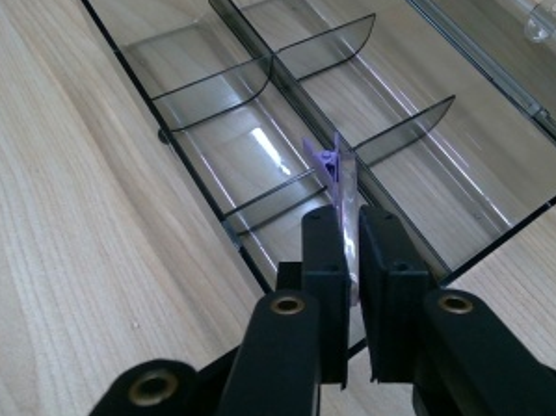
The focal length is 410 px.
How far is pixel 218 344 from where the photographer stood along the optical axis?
15.0 cm

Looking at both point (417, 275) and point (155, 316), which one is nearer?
point (417, 275)

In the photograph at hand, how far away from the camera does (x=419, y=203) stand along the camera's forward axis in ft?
0.58

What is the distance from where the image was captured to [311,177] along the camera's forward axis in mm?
162

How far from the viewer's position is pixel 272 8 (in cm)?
22.9

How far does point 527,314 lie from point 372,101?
0.398 ft

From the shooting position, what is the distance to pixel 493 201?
0.592 feet

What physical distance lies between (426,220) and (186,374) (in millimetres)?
142

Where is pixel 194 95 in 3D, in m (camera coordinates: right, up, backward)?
(-0.035, 0.048, -0.176)

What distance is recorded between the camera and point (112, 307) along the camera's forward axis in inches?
6.07

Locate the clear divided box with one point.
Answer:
[199, 77]

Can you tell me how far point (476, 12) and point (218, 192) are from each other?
201mm

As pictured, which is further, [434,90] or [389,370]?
[434,90]

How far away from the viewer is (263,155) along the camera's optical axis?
7.32 inches

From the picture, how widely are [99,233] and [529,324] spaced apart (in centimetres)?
17.8

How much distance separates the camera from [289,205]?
169mm

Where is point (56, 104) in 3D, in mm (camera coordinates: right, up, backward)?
(-100, 47, -192)

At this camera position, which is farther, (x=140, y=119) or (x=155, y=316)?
(x=140, y=119)
